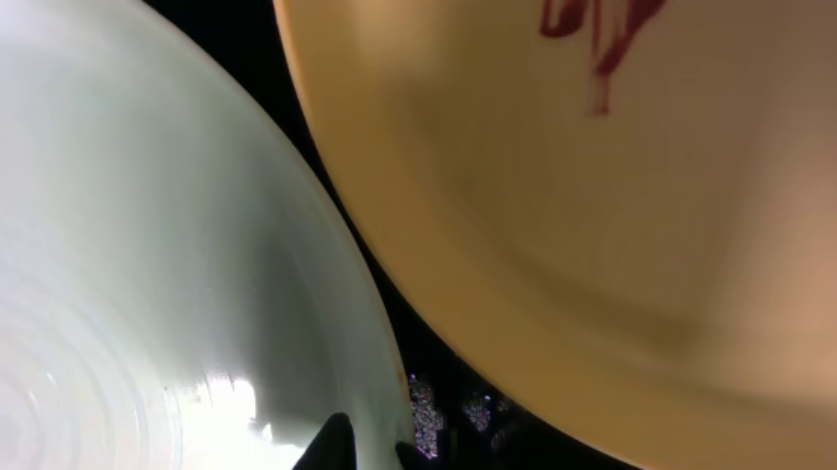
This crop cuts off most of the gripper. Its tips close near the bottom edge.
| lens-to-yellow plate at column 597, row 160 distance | 0.089 m |
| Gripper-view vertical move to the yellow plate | Up |
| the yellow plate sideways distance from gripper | Right: 0.039 m |
